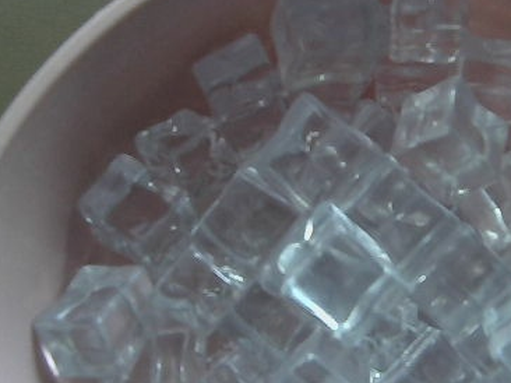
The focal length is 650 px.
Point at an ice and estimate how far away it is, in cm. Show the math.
Location: (91, 333)
Edge pixels: (34, 321), (145, 321)
Size in pixels = 145 - 34 = 111 px
Physical size ≈ 2.7 cm
Distance = focal length · physical size / size in pixels = 650 · 2.7 / 111 = 15.8 cm
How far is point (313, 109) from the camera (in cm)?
16.8
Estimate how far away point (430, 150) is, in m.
0.166
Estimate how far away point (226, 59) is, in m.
0.172
